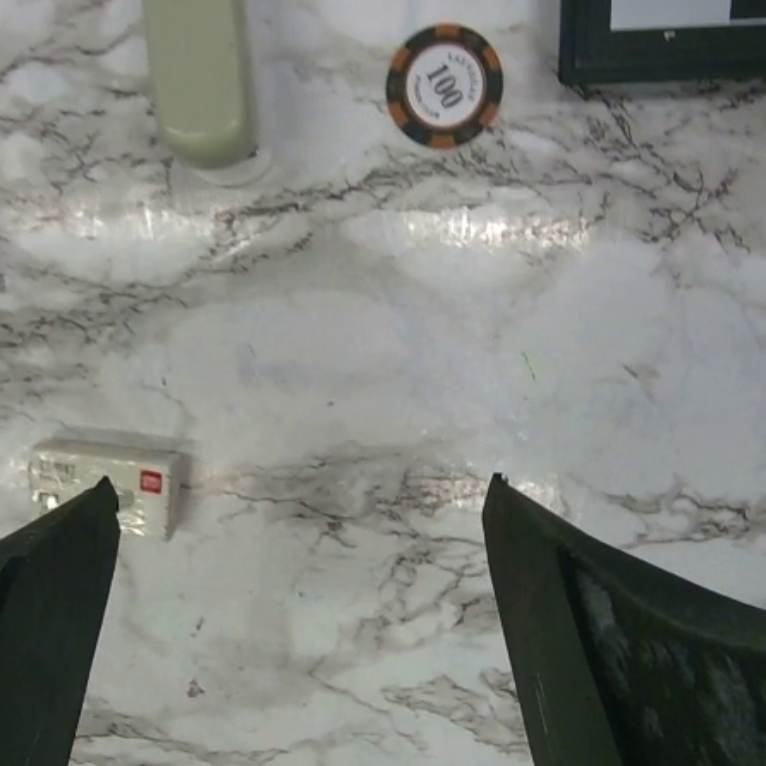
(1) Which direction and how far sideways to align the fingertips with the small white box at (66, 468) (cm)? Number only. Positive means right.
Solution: -9.1
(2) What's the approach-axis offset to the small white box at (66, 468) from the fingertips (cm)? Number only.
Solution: 6.6
